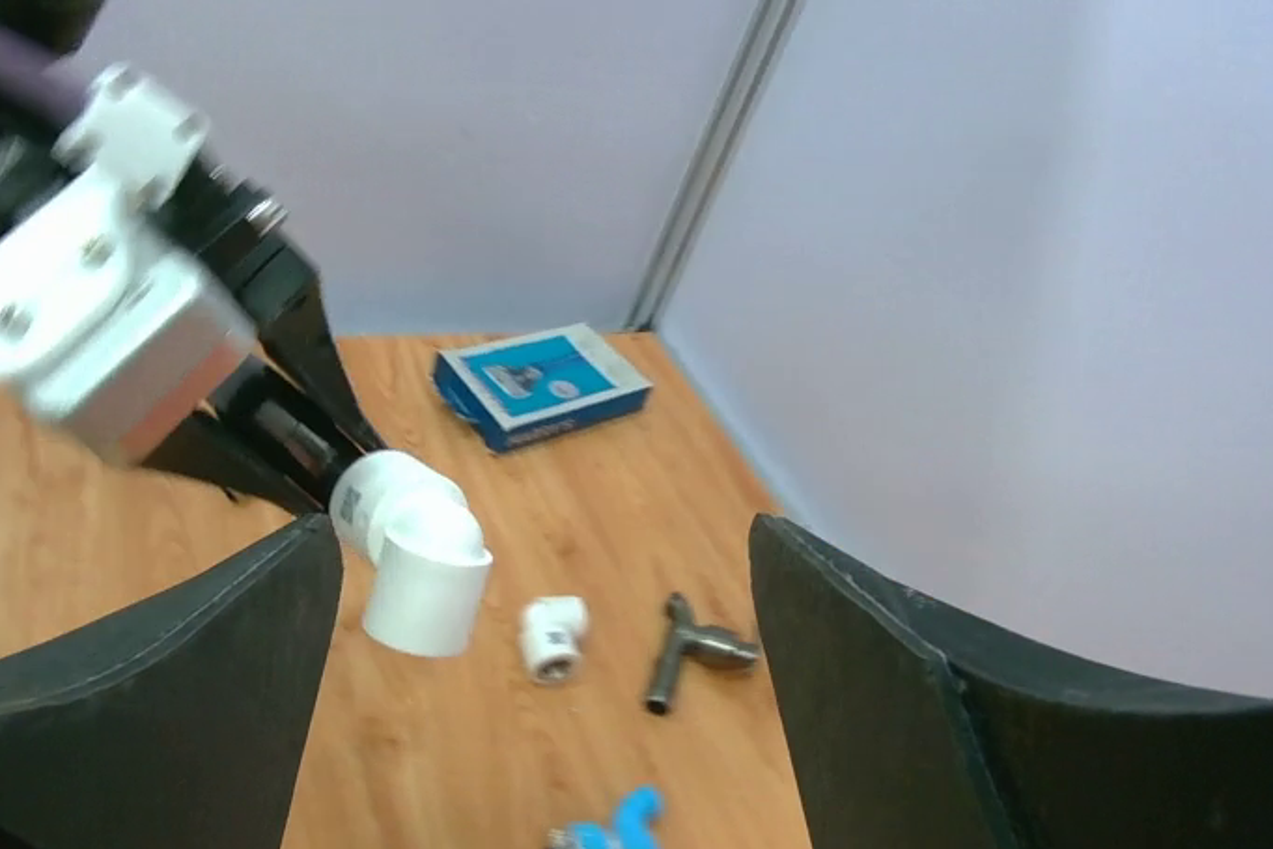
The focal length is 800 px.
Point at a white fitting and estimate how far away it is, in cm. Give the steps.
Pixel: (398, 508)
Opposite edges: (375, 565), (483, 534)
Apparent span = sqrt((483 - 375)^2 + (565 - 534)^2) = 112 px
Actual span ≈ 3.3 cm
Depth = focal length * actual span / apparent span = 800 * 3.3 / 112 = 23.6 cm
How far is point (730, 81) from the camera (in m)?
0.809
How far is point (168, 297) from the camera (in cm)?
15.3
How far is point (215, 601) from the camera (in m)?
0.101
